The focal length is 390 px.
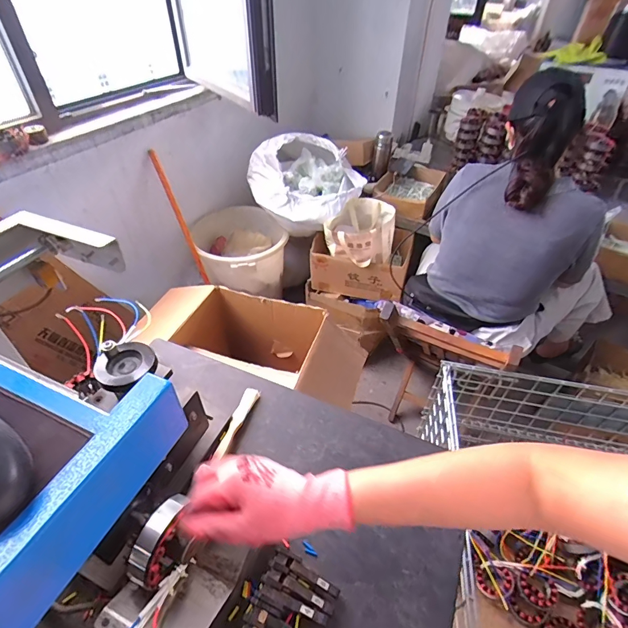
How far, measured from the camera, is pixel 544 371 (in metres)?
1.466

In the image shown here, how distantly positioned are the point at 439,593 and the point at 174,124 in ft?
5.012

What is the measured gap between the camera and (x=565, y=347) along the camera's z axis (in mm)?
1434

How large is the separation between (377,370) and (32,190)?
1.314 metres

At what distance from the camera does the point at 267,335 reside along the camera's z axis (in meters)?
1.334

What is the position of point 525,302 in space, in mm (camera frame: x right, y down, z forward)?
(563, -31, 1032)

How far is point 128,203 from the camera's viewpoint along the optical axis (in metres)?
1.300

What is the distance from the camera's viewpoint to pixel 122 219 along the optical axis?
1.289 m

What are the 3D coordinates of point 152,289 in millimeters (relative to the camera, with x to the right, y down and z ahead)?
(-586, -90, 1404)

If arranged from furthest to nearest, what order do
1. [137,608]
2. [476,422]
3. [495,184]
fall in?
[476,422] > [495,184] > [137,608]

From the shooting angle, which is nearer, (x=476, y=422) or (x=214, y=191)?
(x=476, y=422)

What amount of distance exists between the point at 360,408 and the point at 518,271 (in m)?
0.755

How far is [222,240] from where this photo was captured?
169.0 cm

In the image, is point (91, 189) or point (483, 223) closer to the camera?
point (483, 223)

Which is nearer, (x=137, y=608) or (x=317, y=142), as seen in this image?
(x=137, y=608)

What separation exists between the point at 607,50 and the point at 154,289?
1879 millimetres

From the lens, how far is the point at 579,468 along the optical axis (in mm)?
324

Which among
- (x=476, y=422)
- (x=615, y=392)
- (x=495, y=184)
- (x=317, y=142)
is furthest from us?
(x=317, y=142)

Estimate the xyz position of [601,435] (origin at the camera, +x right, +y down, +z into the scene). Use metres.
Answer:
(0.723, 0.305, 0.974)

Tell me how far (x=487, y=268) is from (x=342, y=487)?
84.8 cm

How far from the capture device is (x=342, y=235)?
133.7 centimetres

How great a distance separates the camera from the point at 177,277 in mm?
1458

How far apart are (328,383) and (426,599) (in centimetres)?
70.0
